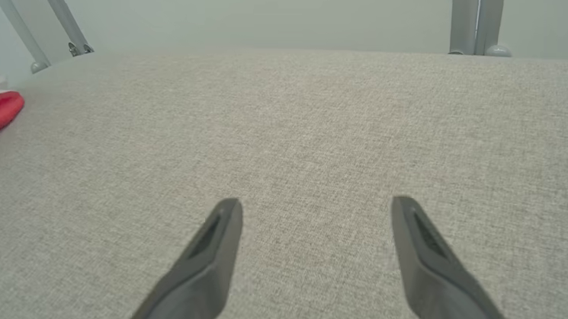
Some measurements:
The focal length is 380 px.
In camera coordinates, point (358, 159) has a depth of 20.7 cm.
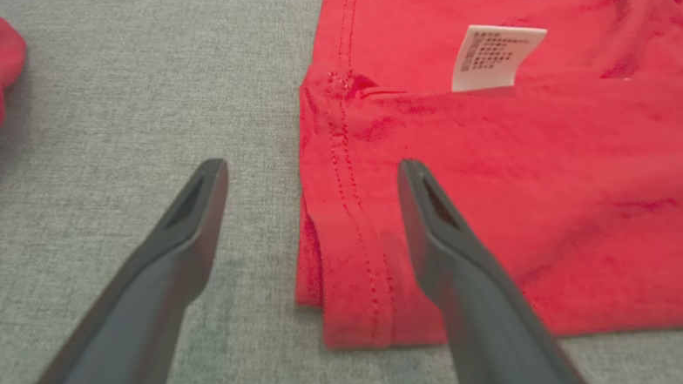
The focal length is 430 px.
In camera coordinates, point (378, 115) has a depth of 15.5 cm.
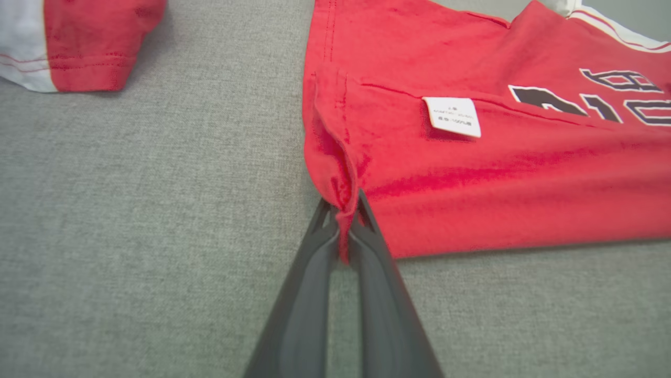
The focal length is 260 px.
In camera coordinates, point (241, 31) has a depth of 17.1 cm.
